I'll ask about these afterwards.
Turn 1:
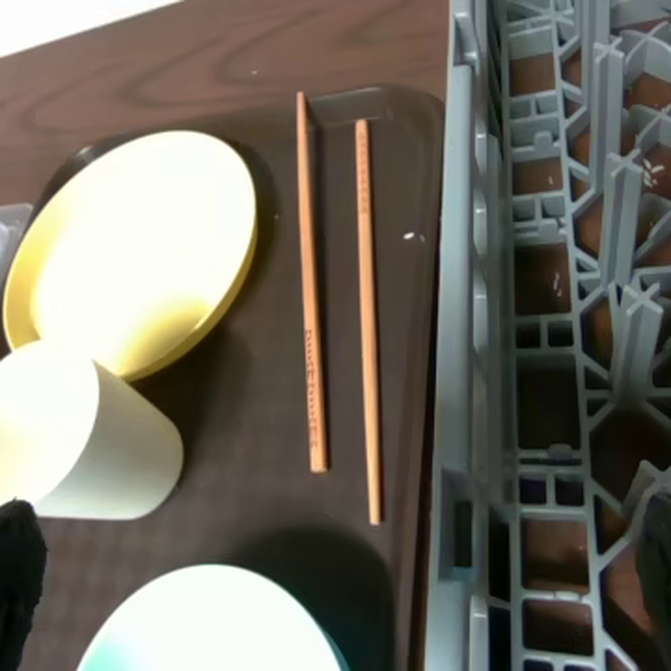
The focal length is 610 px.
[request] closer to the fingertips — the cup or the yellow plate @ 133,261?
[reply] The cup.
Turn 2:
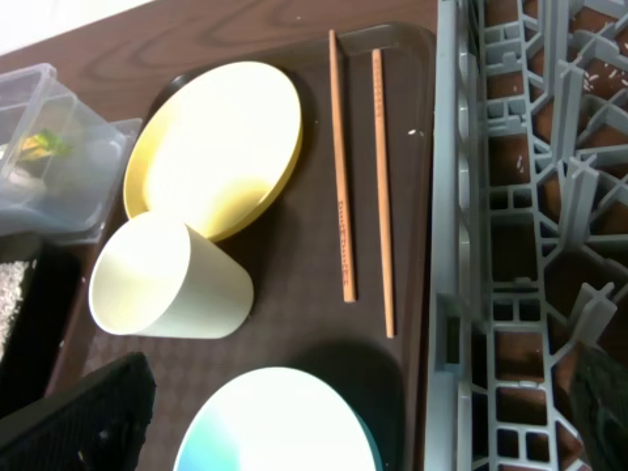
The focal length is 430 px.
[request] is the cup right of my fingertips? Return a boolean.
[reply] False
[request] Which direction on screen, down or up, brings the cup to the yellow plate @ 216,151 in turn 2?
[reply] Up.
